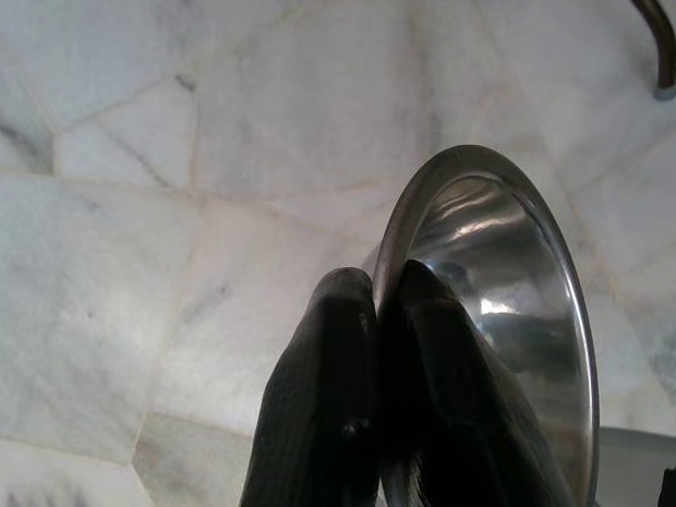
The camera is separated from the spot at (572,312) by 0.170 metres.
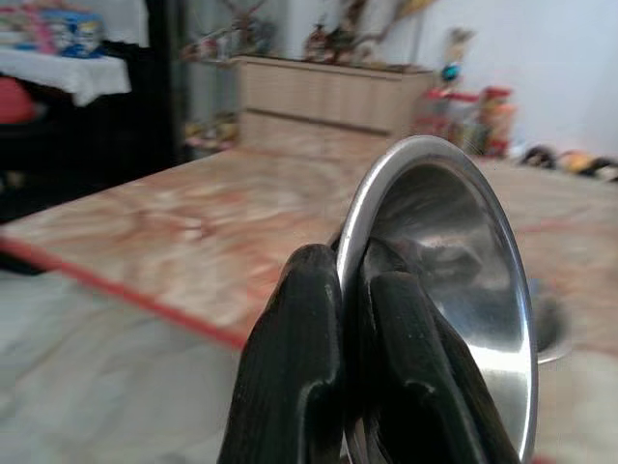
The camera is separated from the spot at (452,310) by 0.164 metres.
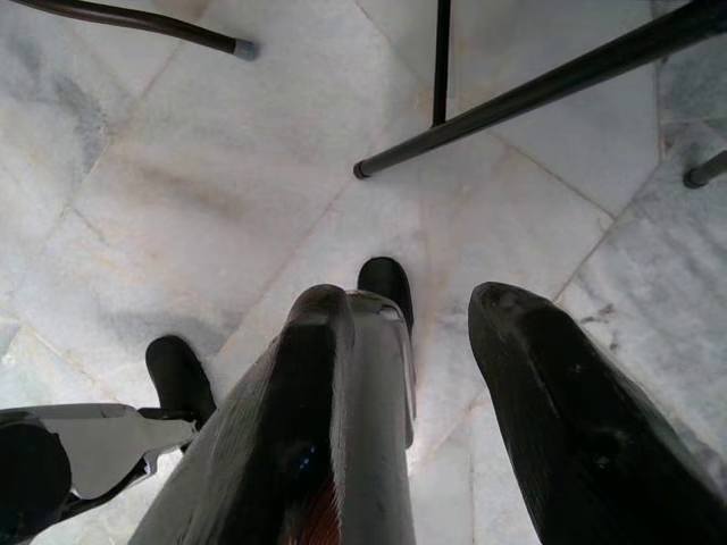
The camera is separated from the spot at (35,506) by 0.330 metres.
